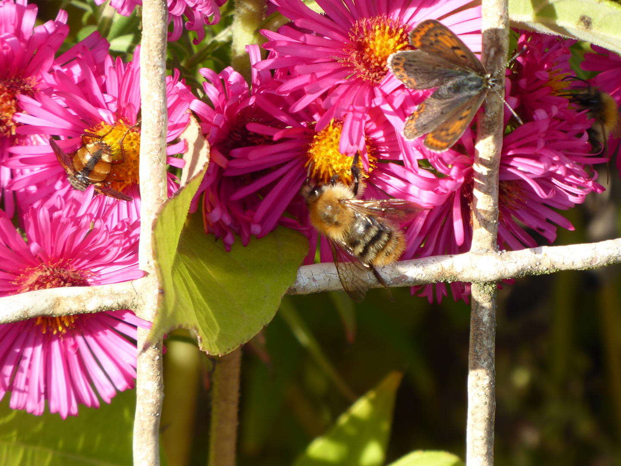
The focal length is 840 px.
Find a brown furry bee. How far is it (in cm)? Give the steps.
Position in the image: (358, 227)
Opposite edges: (330, 181), (392, 297)
Span in pixels = √((392 − 330)² + (297 − 181)²) = 132 px
True span ≈ 1.7 cm
Depth = focal length × true span ÷ span in pixels = 840 × 1.7 ÷ 132 = 10.8 cm
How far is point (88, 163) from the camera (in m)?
0.100
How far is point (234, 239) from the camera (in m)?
0.098
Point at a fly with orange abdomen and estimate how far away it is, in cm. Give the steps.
Position in the image: (92, 164)
Opposite edges: (49, 138), (131, 197)
Span in pixels = √((131 − 49)² + (197 − 138)²) = 101 px
True span ≈ 1.2 cm
Depth = focal length × true span ÷ span in pixels = 840 × 1.2 ÷ 101 = 10.0 cm
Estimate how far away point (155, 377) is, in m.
0.086
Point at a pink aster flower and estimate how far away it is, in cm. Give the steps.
Position in the image: (228, 140)
Opposite edges: (226, 247), (248, 47)
Span in pixels = √((248 − 226)² + (247 − 47)²) = 201 px
True span ≈ 2.3 cm
Depth = focal length × true span ÷ span in pixels = 840 × 2.3 ÷ 201 = 9.6 cm
